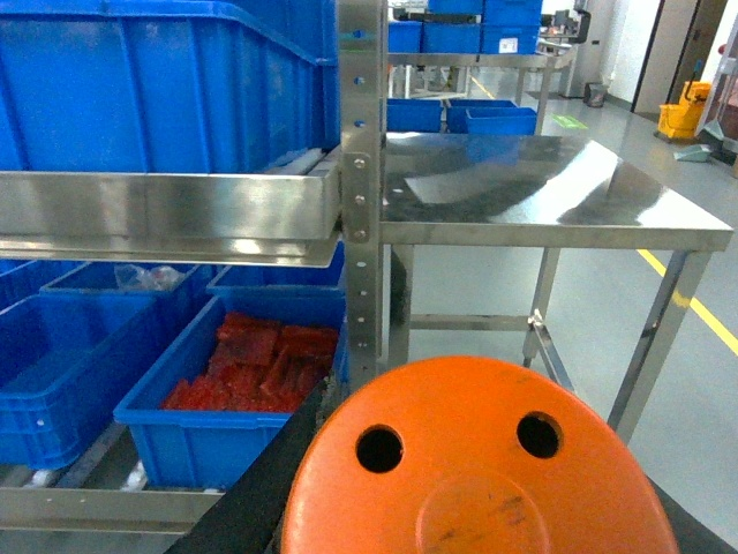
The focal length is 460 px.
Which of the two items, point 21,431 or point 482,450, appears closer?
point 482,450

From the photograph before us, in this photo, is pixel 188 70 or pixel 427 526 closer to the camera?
pixel 427 526

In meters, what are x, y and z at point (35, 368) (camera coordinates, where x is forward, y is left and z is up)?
(1.122, 0.830, -0.197)

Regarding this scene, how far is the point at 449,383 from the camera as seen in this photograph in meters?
0.074

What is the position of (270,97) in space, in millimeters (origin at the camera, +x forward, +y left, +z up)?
(581, 134, 239)

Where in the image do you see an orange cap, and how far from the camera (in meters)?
(480, 462), 0.071 meters

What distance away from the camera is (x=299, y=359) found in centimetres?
104.7

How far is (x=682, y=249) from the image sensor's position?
2.391 feet

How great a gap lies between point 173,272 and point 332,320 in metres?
0.684

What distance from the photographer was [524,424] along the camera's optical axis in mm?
74

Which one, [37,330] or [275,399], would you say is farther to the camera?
[37,330]

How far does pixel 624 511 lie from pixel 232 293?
115.9 centimetres

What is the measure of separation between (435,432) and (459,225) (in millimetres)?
674

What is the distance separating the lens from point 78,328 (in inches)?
46.24

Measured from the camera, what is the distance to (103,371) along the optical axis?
0.926m

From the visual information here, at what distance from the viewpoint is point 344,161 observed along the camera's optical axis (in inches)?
23.35

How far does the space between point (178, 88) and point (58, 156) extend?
0.154 m

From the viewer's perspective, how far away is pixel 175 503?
2.578 feet
